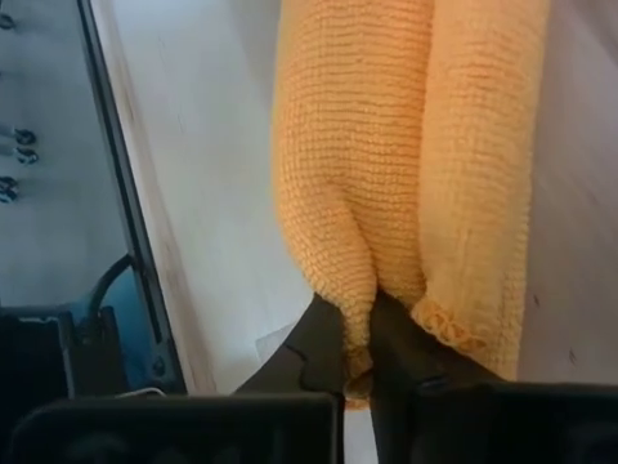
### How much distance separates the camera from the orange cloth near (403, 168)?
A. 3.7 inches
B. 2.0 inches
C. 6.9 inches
A.

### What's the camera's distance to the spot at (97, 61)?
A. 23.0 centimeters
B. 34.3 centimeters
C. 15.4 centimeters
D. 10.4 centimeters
A.

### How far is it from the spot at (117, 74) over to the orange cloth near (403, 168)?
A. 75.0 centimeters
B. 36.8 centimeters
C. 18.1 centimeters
C.

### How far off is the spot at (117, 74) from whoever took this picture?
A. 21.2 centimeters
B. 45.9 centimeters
A.

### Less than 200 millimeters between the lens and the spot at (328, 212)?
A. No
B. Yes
B.

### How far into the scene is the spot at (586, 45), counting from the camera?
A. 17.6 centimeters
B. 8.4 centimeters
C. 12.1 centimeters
B.

